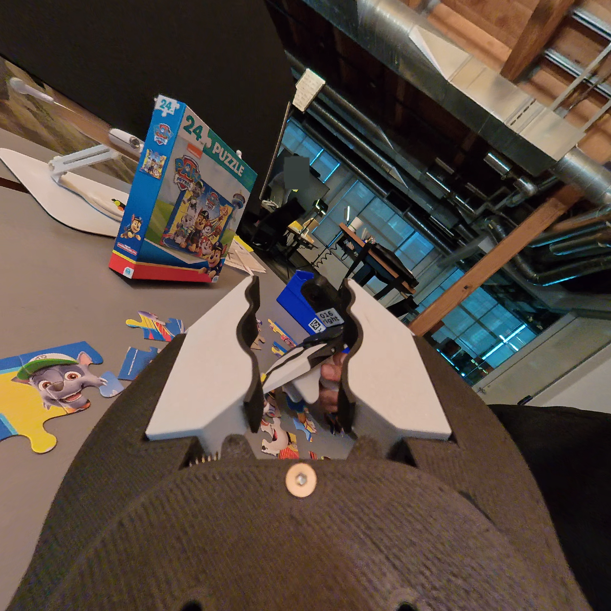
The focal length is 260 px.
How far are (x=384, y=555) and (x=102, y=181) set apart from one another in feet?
2.200

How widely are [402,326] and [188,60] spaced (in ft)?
1.448

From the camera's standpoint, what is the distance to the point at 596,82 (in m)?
2.124

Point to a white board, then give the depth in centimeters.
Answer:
(49, 195), 34.5 centimeters

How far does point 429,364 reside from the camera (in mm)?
81

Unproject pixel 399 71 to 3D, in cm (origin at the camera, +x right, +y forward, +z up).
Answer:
(93.6, 256.0, 234.1)

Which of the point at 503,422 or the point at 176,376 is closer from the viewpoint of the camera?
the point at 176,376

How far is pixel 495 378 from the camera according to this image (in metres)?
3.453

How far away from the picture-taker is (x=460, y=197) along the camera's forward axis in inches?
166.29

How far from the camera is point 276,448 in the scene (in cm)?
29.8

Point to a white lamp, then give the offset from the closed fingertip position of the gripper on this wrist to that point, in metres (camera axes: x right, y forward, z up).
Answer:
(82, 158), offset (-0.305, 0.199, 0.186)

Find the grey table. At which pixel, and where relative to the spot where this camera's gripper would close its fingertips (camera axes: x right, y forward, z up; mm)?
(59, 297), offset (-235, 93, -7)

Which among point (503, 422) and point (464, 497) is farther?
point (503, 422)

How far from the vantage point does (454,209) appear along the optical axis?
15.408ft

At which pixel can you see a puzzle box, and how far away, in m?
(180, 201), 0.335 m

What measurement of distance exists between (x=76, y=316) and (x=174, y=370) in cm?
24.3

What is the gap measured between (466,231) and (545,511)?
18.512 feet

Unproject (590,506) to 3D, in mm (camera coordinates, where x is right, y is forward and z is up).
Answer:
(283, 255, -200)

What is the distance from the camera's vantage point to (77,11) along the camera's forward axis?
0.229 metres

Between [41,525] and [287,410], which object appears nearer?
[41,525]

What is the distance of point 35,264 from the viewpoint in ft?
0.832
